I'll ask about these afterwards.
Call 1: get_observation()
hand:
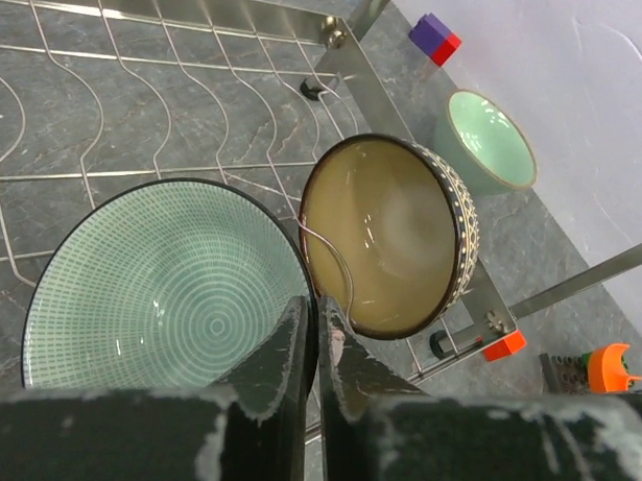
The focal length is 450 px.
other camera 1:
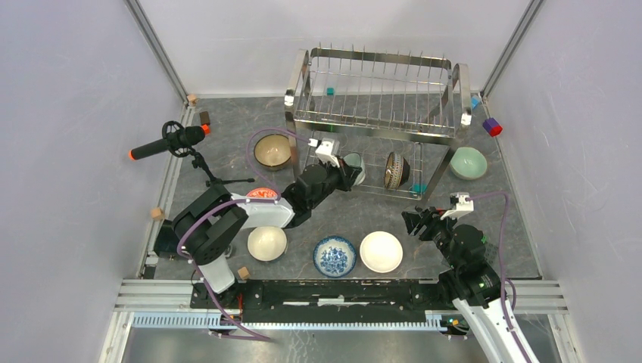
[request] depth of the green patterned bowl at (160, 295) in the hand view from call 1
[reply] 17.6 cm
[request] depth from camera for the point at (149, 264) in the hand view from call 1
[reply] 17.4 cm
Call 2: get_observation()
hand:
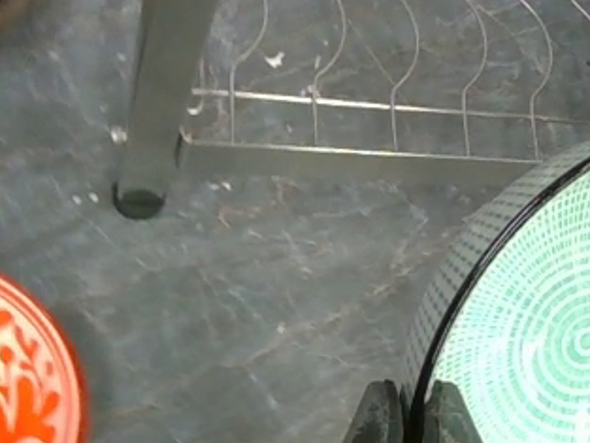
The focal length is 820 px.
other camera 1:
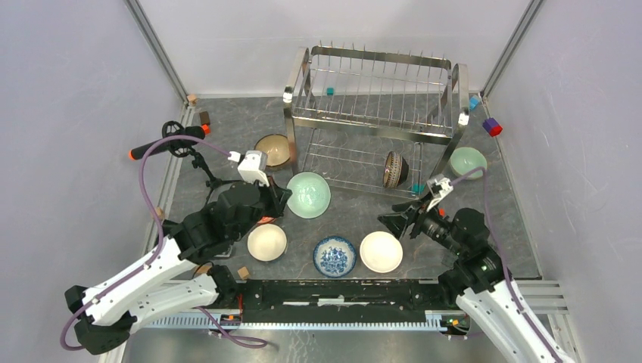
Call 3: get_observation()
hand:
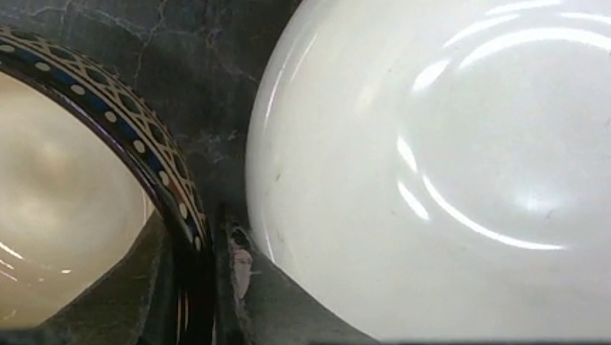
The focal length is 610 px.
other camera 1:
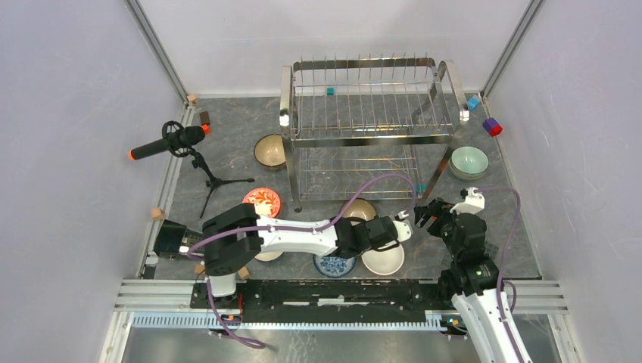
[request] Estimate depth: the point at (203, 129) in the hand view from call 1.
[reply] 34.3 cm
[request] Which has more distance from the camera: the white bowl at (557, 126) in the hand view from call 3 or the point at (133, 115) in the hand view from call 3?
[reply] The white bowl at (557, 126) in the hand view from call 3
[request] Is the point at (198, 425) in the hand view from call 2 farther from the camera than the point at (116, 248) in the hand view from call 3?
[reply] Yes
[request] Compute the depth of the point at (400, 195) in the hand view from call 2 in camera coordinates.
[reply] 43.0 cm
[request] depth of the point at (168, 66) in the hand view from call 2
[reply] 28.3 cm
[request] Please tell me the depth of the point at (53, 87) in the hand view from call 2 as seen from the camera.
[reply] 40.7 cm
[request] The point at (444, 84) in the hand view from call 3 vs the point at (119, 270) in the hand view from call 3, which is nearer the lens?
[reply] The point at (119, 270) in the hand view from call 3
